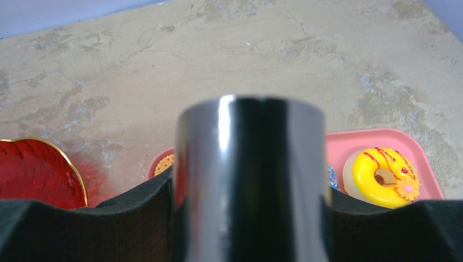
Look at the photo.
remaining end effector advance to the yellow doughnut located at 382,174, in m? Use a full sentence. Counting only the direction the gripper points, the yellow doughnut located at 382,174 is ahead of the jaw tips by 0.033 m.
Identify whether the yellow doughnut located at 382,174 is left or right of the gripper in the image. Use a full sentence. For alignment with the yellow doughnut located at 382,174, the direction of travel is right.
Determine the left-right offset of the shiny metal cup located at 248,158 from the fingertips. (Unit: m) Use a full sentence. Measured left/right from the fingertips, the shiny metal cup located at 248,158 sits 0.006 m to the right.
